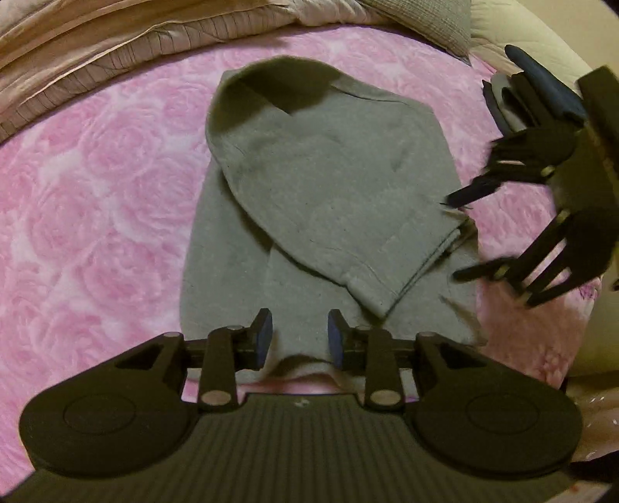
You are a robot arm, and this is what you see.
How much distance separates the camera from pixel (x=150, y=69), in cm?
39.5 centimeters from the camera.
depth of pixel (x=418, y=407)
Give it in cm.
It's 5.6 centimeters away.
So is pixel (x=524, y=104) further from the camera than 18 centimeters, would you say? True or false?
true
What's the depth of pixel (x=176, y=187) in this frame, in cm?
It's about 33.5 centimeters away.
